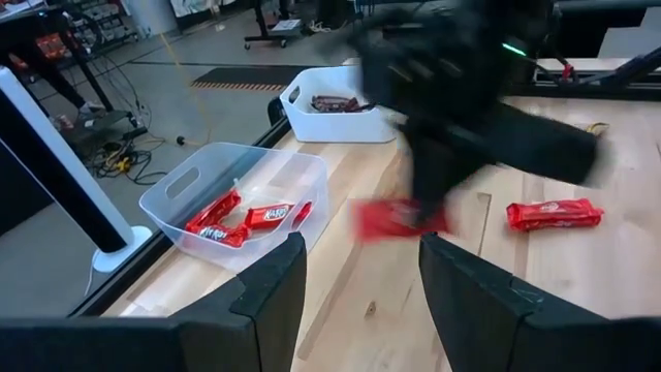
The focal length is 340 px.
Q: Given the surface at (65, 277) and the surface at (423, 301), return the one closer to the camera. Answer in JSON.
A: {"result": "surface at (423, 301)"}
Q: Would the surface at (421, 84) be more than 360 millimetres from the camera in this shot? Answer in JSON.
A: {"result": false}
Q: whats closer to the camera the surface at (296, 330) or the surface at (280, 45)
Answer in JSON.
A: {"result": "surface at (296, 330)"}
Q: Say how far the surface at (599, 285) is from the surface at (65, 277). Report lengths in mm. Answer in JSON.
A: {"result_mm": 2118}
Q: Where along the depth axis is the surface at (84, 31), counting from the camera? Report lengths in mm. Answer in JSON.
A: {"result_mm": 2829}
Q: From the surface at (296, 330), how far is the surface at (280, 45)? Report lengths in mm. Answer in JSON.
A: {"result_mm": 4541}
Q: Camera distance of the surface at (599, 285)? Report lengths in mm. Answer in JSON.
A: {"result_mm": 301}
